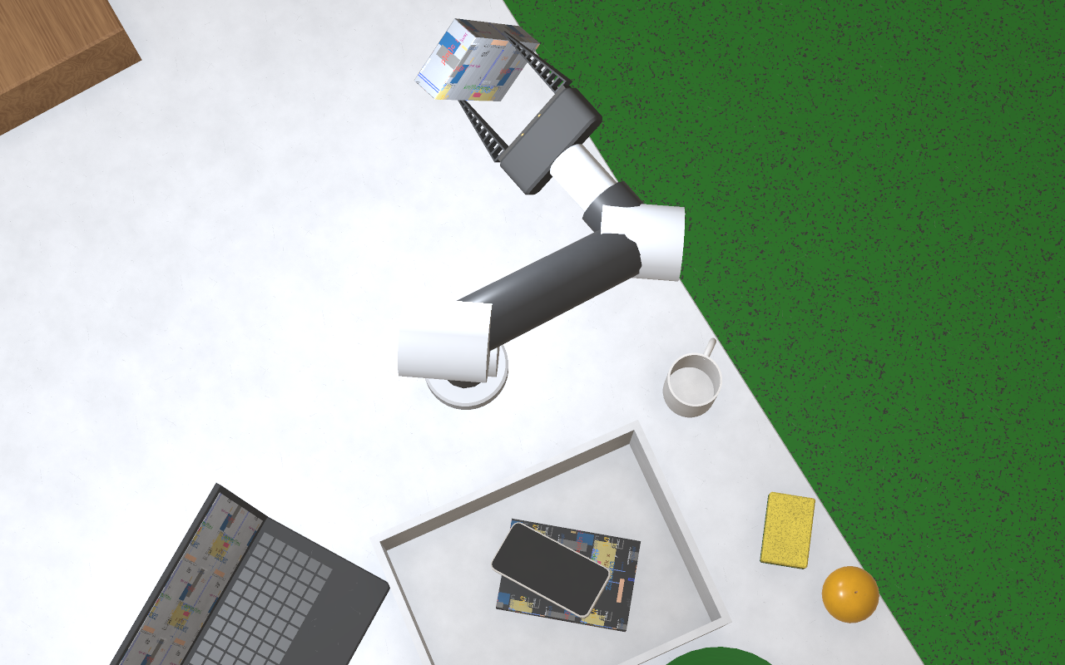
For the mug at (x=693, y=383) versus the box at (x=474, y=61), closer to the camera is the box.
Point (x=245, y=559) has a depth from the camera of 235 cm.
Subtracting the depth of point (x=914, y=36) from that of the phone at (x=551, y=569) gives -119 cm.
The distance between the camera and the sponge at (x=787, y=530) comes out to 235 cm.
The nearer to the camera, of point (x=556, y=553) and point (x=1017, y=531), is point (x=556, y=553).
